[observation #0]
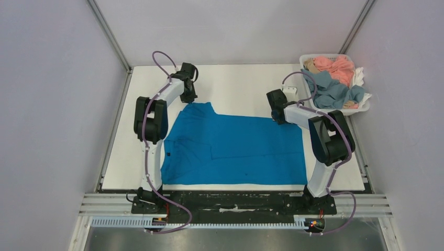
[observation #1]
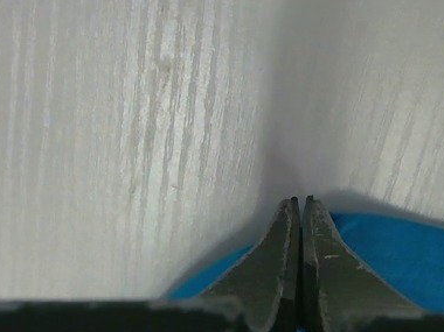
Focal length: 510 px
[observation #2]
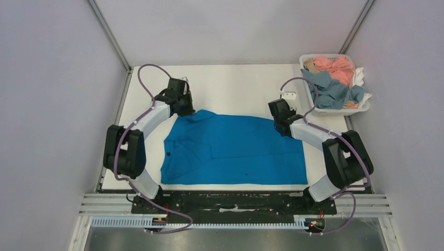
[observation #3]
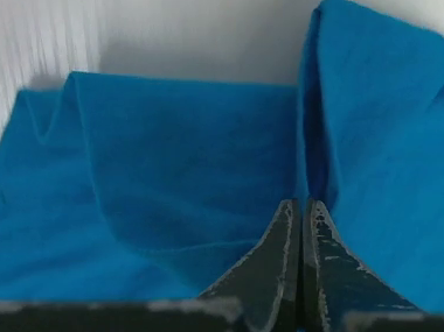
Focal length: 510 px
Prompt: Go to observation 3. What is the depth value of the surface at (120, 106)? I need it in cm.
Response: ~20.6 cm

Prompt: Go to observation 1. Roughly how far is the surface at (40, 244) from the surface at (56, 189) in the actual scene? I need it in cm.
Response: ~2.2 cm

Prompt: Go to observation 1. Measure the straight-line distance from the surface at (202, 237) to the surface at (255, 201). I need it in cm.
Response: ~2.2 cm

